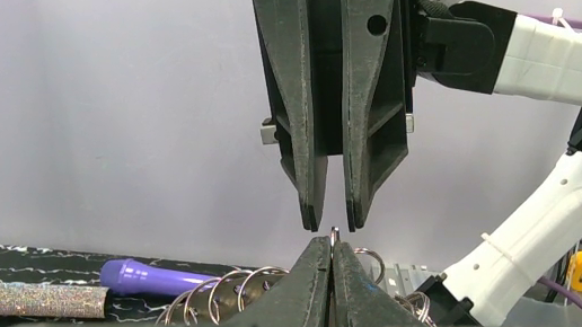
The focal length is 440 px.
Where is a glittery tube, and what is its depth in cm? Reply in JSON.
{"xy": [5, 299], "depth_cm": 53.1}
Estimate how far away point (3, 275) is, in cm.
61.8
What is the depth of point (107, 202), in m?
0.694
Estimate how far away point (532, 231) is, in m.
0.428
